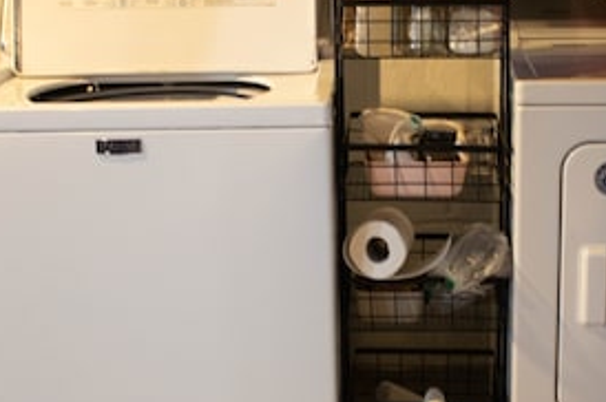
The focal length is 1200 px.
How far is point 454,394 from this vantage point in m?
2.36

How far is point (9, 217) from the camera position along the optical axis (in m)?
1.84

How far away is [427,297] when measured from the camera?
193cm

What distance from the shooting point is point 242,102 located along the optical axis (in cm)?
179

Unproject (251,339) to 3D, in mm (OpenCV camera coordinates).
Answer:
(-80, 213, 1856)

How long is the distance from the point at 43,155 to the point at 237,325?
0.39 metres

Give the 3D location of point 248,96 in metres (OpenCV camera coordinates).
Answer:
(-0.09, -0.18, 2.04)

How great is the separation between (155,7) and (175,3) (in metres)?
0.04

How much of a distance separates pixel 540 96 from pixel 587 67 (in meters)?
0.22

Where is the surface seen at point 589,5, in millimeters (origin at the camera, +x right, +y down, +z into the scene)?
(513, -351, 2142)

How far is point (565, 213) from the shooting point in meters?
1.83

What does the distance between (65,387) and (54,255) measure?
217 millimetres

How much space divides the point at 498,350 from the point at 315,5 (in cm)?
68

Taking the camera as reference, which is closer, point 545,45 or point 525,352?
point 525,352

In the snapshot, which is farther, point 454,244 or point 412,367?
point 412,367

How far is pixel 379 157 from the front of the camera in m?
1.97

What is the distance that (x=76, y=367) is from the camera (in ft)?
6.20

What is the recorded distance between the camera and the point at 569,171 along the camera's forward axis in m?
1.81

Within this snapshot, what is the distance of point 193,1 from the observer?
2160 mm

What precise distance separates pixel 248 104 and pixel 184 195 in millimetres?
168

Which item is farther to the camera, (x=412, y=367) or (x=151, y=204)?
(x=412, y=367)
